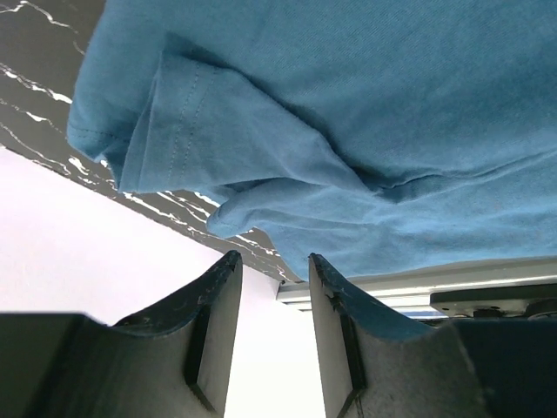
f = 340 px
* **distance camera to the rumpled sleeve at 174,112 (centimetres):** 14.0
* **the point at 130,105-the point at 315,26 closer to camera:** point at 315,26
* **Euclidean distance the rumpled sleeve at 174,112 to the point at 6,111 (centimetres):** 15.2
* **the point at 6,111 camera depth (centimetres):** 21.4
* **spatial distance the point at 315,26 to the point at 374,293 (centimetres):** 26.7
* **3D distance between the point at 237,345 and the point at 130,105 (centimetres):** 32.8
* **the point at 419,63 to the point at 449,326 straight line (centimetres):** 9.8
* **depth of the point at 419,63 (centimetres):** 10.8
